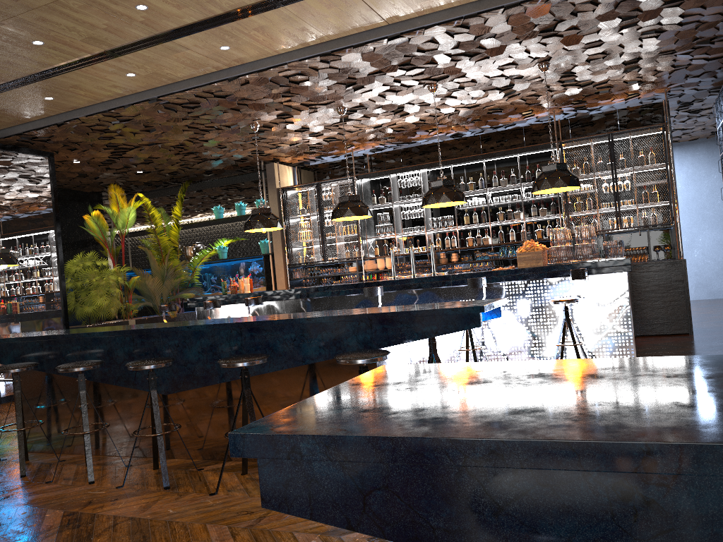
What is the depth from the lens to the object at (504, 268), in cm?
753.1
